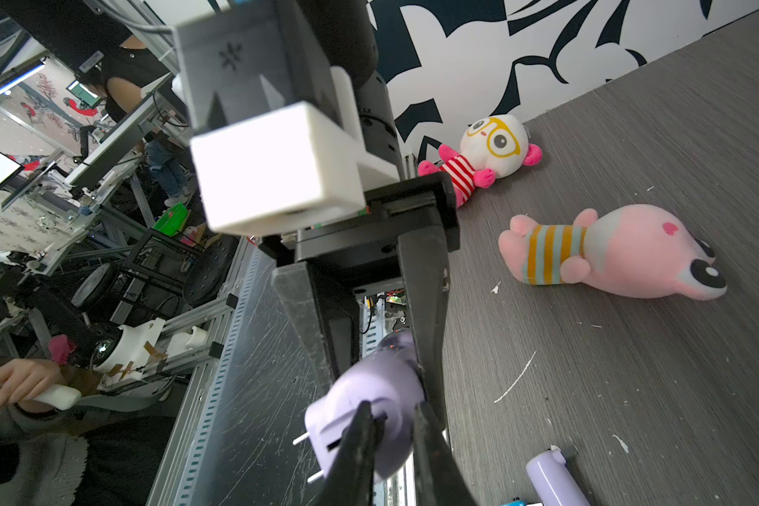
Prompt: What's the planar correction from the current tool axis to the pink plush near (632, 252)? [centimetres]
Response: Right 23.3 centimetres, down 4.6 centimetres

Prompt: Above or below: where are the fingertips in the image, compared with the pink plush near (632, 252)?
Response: Below

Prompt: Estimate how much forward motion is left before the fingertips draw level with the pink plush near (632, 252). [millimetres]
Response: 199 millimetres

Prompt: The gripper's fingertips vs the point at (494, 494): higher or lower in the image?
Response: Higher

